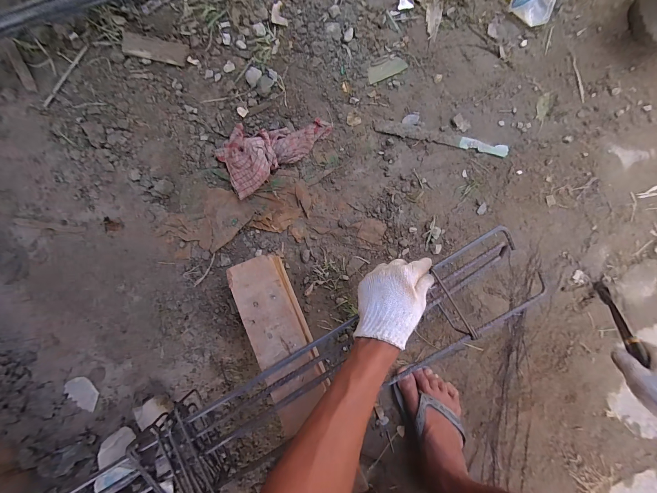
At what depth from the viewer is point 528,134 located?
2.122ft

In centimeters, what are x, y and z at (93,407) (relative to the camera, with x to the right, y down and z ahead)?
(-47.1, 32.1, 56.3)

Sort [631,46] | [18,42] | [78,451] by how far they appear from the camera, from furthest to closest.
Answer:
[631,46]
[18,42]
[78,451]

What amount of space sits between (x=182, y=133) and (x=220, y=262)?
0.974 feet

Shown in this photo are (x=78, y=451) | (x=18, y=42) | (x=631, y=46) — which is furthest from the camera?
(x=631, y=46)

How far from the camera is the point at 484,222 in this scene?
2.044ft

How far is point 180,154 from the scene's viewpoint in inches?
24.27

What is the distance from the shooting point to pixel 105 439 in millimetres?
550

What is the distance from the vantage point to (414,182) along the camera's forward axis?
63.0 cm

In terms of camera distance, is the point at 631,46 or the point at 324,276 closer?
the point at 324,276

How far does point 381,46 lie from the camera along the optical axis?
648 mm

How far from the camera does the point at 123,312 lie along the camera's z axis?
1.941 ft

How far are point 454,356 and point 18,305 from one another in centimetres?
90.9

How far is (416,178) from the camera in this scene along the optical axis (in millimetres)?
632

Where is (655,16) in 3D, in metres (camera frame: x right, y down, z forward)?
(0.715, -0.502, 0.615)

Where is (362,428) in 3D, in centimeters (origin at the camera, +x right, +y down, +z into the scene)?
(3.9, 20.5, 31.6)

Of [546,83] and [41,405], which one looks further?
[546,83]

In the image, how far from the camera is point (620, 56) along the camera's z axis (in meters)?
0.666

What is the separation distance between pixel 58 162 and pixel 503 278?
98.5 cm

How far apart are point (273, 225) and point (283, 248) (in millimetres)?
55

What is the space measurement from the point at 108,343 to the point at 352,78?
782 mm

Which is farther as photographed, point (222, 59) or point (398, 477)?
point (222, 59)

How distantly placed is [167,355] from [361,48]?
793mm
